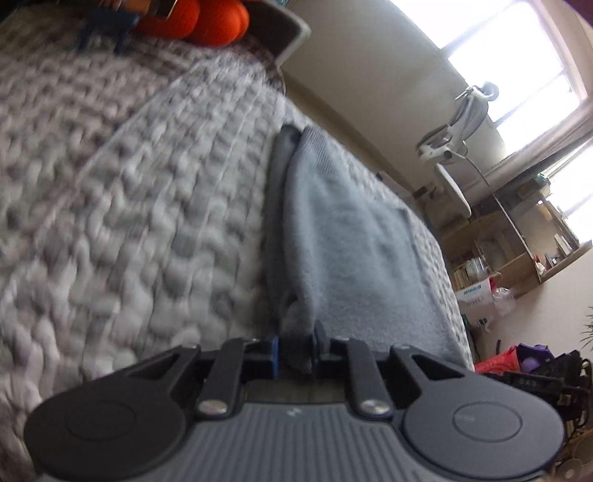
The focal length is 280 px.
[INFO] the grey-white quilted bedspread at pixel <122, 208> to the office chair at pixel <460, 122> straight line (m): 1.75
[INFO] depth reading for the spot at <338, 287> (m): 0.19
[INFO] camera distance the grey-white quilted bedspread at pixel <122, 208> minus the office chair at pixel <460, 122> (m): -1.13
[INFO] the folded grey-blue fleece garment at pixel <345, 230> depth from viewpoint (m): 0.24
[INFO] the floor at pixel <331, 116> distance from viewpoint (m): 1.97
